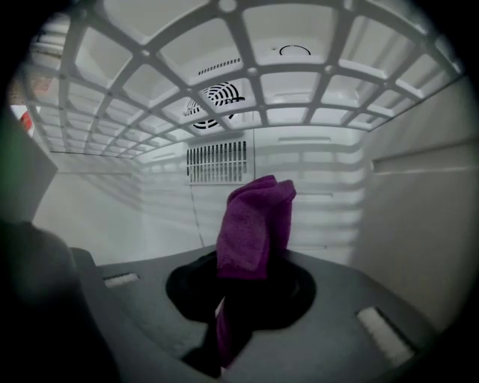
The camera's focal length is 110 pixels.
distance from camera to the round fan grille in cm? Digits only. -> 10
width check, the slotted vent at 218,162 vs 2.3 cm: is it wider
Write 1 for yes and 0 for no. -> 1
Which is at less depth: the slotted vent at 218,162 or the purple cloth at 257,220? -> purple cloth
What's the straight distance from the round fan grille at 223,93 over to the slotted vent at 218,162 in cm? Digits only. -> 8
